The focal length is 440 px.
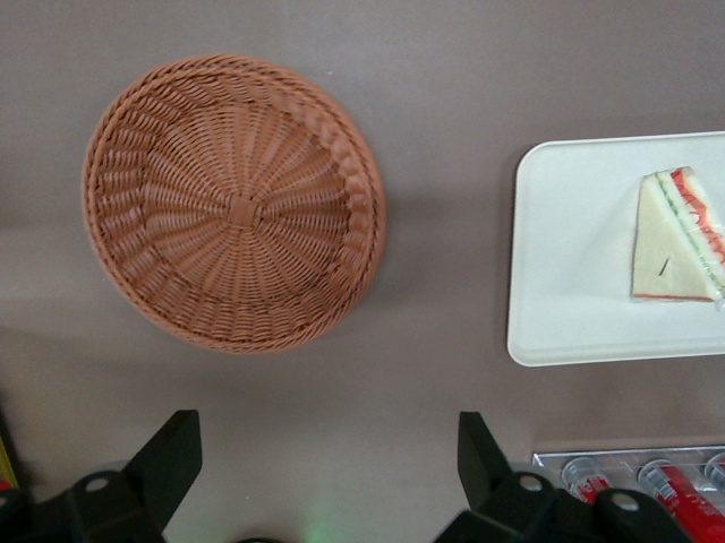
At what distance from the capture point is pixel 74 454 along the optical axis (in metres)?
0.587

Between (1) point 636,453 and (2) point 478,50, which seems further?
(1) point 636,453

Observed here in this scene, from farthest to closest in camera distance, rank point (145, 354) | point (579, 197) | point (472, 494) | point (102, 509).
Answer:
point (145, 354) > point (579, 197) > point (472, 494) > point (102, 509)

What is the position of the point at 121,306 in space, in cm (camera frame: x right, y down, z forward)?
(-28.7, 3.4, 51.5)

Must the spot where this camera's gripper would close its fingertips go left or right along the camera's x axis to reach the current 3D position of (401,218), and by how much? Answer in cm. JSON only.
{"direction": "right", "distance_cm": 5.2}

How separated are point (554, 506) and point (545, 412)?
1.738 ft

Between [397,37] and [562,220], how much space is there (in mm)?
260

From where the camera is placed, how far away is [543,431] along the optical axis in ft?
1.921

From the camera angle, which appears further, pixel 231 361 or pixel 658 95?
pixel 231 361

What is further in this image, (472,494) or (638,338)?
(638,338)

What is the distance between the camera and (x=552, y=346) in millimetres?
541

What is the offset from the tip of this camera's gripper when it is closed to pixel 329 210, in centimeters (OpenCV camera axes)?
(-2.6, -12.3, 30.0)

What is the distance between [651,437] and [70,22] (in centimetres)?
82.8

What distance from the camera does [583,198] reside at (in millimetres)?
478

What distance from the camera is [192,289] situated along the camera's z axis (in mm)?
492

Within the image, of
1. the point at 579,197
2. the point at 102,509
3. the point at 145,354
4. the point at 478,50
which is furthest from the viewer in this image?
the point at 145,354

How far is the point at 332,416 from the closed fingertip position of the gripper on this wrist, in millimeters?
430

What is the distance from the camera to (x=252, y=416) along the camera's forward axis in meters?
0.570

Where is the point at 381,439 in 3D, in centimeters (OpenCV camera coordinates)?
(2.1, 21.7, 58.6)

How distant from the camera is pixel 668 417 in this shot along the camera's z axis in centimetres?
58.1

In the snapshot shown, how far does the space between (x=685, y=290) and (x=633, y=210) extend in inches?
4.00

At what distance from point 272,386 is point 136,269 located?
21.3cm

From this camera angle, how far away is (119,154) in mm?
421

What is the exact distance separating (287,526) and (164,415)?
0.245 meters

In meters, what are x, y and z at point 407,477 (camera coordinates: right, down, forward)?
(0.058, 0.279, 0.609)

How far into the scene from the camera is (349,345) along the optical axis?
1.759 ft

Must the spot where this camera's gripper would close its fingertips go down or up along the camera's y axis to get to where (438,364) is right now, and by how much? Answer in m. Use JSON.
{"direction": "down", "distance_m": 0.057}
